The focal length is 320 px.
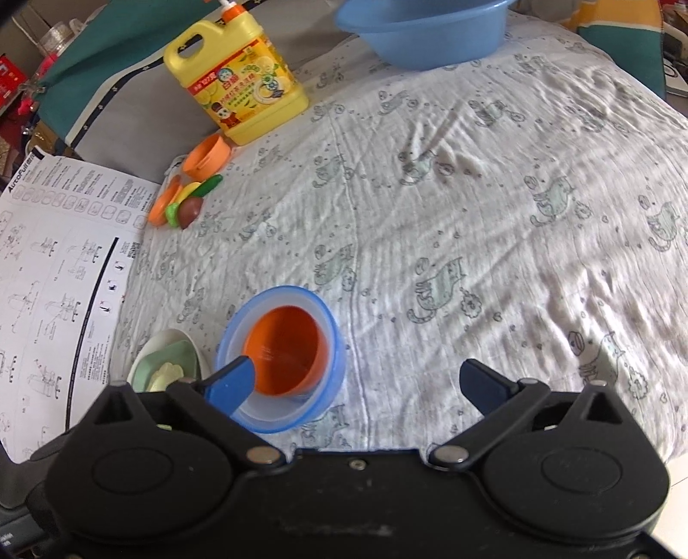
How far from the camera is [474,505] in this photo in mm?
42

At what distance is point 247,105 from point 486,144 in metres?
0.360

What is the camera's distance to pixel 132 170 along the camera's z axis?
65.6cm

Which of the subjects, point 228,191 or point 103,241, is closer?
point 228,191

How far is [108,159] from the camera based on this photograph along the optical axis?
0.610 meters

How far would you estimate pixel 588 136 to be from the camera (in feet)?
0.707

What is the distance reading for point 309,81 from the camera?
457mm

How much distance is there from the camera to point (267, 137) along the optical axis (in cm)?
44.1

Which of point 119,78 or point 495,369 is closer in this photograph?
point 495,369

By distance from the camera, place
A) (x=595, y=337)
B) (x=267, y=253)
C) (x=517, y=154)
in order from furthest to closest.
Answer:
(x=267, y=253)
(x=517, y=154)
(x=595, y=337)

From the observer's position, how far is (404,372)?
0.207 m

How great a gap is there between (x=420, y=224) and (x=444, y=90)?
0.209 metres

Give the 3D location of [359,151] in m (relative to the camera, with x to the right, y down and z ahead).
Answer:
(0.004, -0.149, 0.338)

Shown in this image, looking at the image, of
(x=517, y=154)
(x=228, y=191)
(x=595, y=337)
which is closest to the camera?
(x=595, y=337)

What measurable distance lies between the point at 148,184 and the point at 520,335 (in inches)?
34.14

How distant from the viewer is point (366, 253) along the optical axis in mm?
266

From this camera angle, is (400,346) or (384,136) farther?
(384,136)

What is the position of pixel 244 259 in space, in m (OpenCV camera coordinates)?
(-0.123, -0.028, 0.338)

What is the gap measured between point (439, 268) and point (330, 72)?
0.419 meters

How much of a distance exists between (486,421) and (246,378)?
0.092 m

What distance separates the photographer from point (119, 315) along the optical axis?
0.484m

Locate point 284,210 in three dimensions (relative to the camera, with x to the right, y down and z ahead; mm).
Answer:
(-80, -83, 346)

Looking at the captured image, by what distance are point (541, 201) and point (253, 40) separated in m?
0.417
